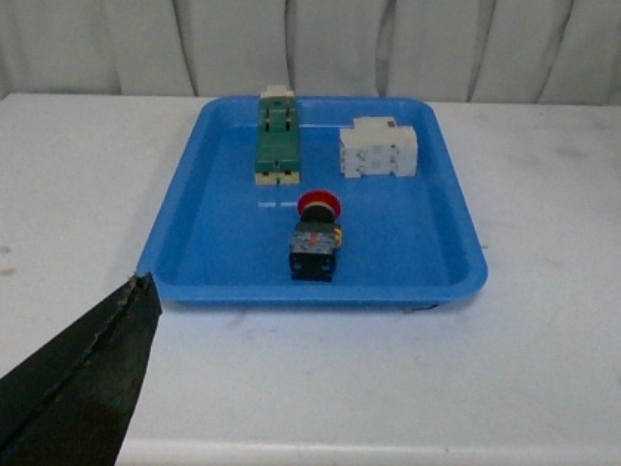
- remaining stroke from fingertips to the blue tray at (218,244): 330 millimeters
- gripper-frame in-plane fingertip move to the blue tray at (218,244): left 109 millimeters, then down 253 millimeters
